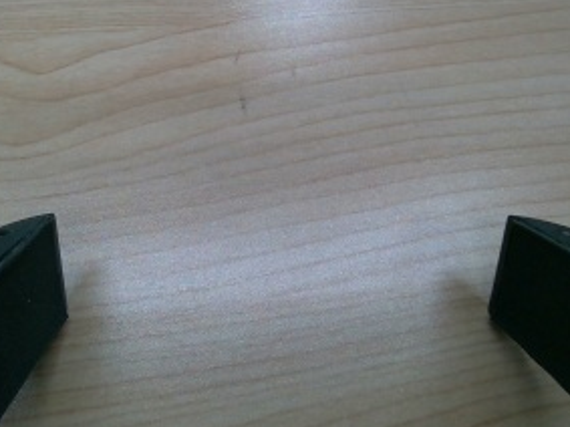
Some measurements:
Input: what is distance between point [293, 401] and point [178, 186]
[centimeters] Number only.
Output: 5.5
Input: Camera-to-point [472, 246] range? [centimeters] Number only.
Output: 10.7
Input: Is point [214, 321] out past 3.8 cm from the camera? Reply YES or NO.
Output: YES
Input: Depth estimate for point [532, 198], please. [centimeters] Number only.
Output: 11.5
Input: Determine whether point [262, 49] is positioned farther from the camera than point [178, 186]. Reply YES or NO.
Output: YES
